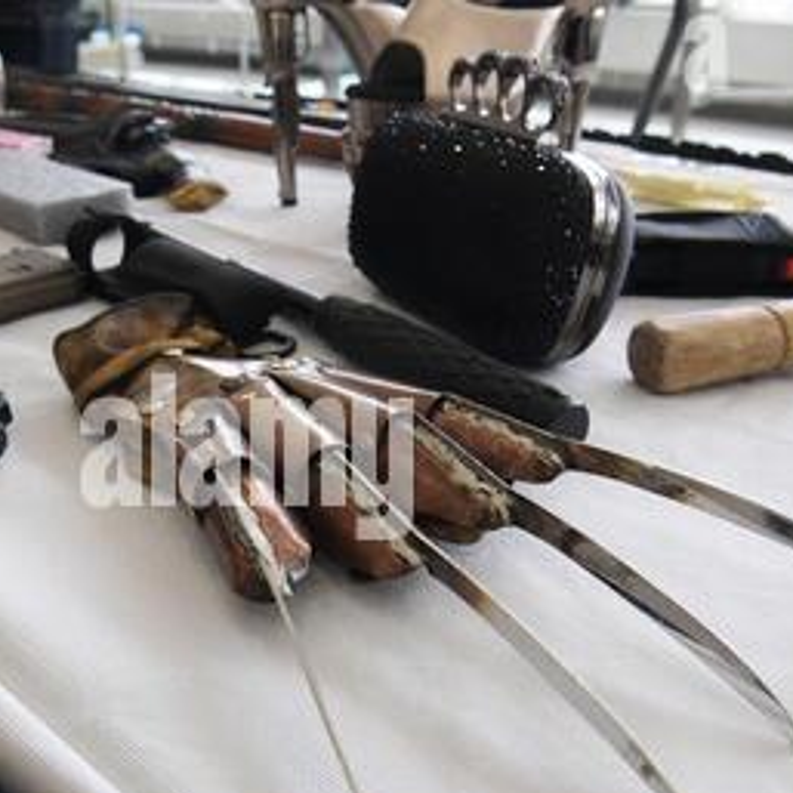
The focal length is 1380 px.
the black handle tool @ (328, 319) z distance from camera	77 cm.
